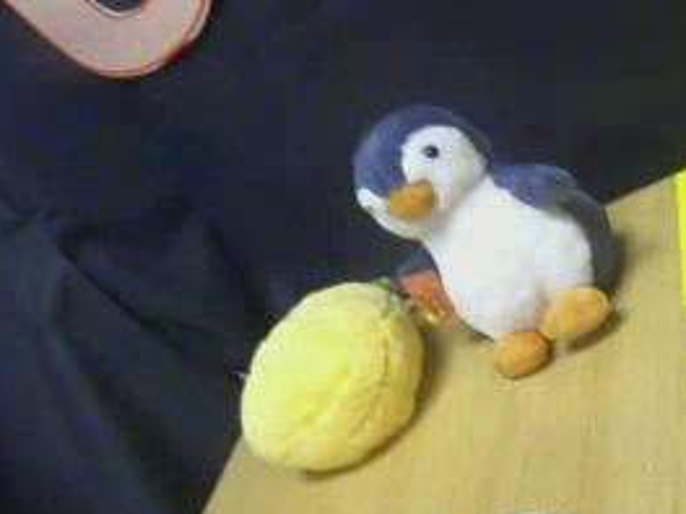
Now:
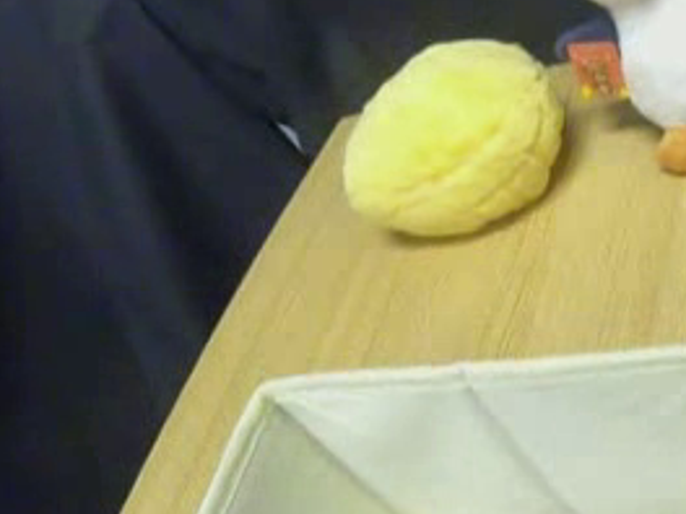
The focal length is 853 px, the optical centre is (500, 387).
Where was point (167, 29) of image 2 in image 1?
[118, 297]
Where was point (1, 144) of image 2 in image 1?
out of view
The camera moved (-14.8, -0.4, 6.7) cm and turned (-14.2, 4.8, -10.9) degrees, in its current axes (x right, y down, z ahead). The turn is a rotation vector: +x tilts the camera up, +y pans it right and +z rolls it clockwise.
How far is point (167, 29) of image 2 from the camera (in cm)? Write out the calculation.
Same point in image 1: (118, 297)
Lens distortion: too large to triangulate
Depth by eye: about 91.1 cm
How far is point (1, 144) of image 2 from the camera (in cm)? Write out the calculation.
Same point in image 1: out of view, so can't triangulate
Depth by eye: about 85.4 cm
